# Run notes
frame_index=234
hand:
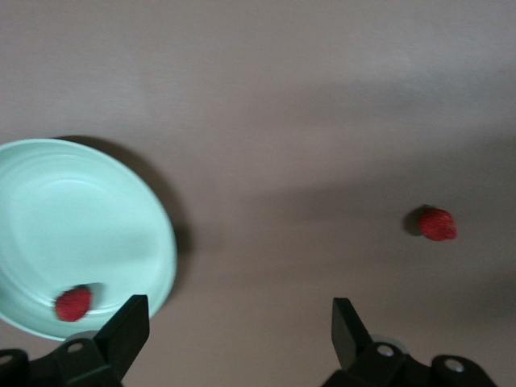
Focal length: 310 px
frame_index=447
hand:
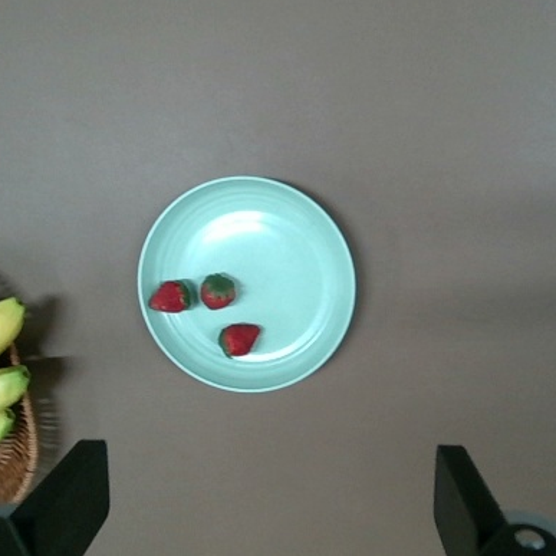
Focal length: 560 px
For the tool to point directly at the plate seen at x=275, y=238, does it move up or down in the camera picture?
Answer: Up.
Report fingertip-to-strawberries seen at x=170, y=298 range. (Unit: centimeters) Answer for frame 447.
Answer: 36.0 centimeters.
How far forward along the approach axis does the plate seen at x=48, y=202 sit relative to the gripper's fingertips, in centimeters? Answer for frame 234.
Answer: 12.8 centimeters.
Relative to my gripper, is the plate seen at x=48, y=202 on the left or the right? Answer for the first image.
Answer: Left.
